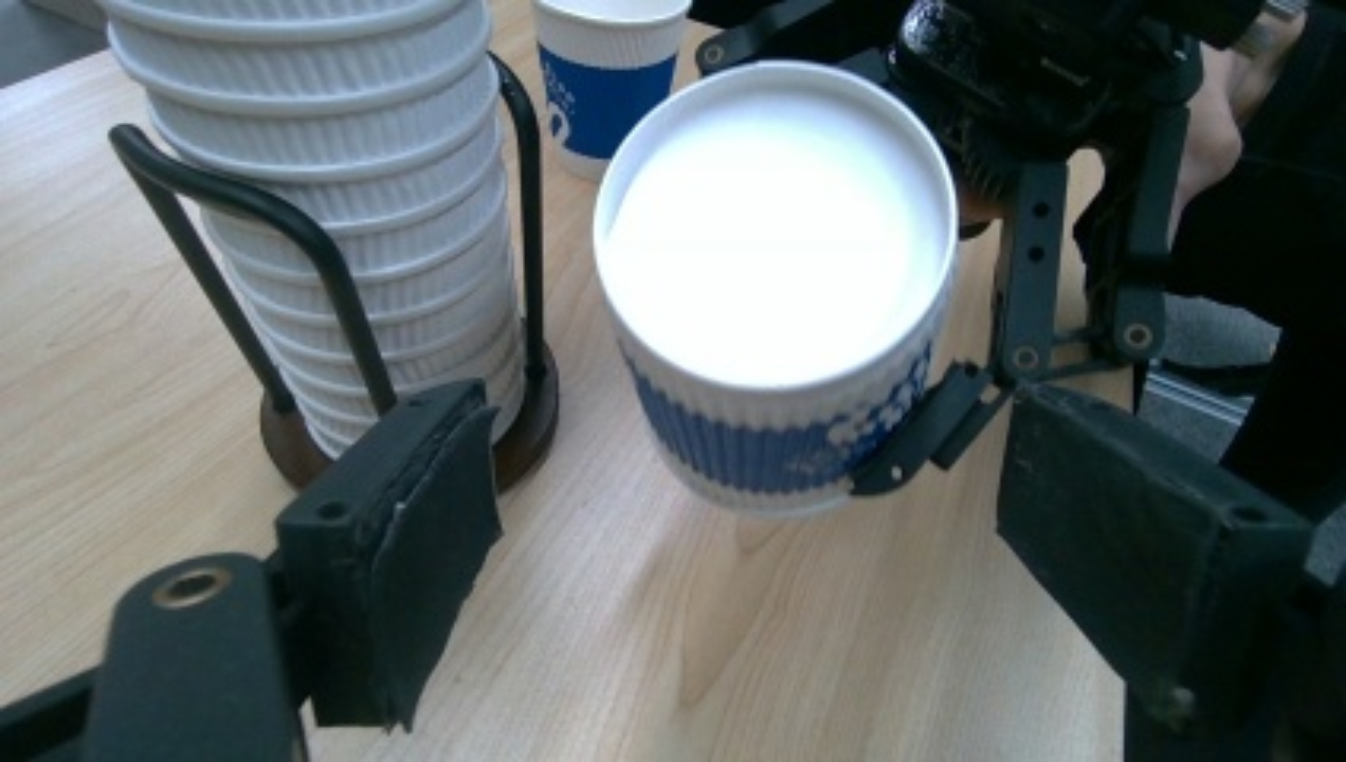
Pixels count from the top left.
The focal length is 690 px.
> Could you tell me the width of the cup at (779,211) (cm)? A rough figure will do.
5 cm
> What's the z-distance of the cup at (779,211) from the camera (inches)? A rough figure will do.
Depth: 5 in.
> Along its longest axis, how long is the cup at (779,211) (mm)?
I'd put the cup at (779,211) at 91 mm.
